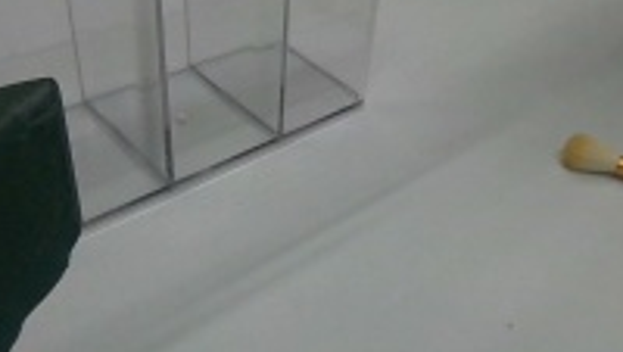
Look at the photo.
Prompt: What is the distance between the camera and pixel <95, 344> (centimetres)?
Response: 16.8

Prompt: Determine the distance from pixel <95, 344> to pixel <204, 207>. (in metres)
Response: 0.054

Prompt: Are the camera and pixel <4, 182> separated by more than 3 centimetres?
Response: yes

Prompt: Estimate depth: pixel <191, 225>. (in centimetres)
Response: 20.1

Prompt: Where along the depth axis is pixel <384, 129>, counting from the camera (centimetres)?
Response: 24.2

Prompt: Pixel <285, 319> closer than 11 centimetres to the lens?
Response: no

